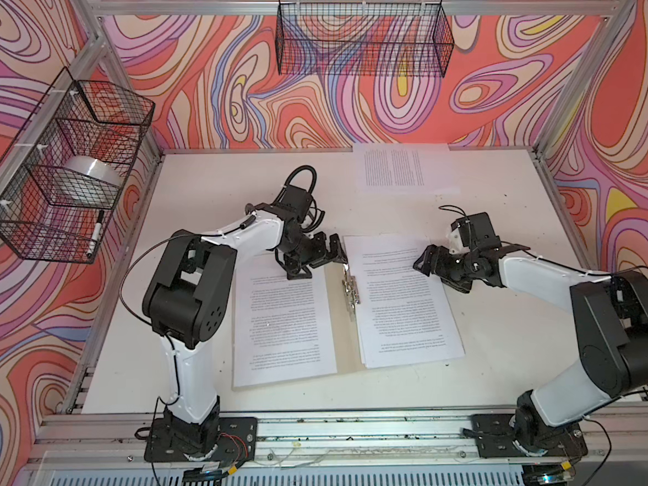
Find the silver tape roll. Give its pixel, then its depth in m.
(85, 180), 0.711 m
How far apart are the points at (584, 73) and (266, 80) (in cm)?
84.2
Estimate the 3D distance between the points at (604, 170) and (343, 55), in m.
0.713
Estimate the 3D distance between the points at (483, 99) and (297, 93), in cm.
53.0
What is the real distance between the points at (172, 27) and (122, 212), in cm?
49.8
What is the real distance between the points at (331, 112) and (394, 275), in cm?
50.9
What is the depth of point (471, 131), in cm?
124.5
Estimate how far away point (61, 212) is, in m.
0.762
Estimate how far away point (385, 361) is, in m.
0.846
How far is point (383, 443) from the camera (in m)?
0.753
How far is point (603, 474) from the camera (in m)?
0.686
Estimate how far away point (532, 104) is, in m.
1.173
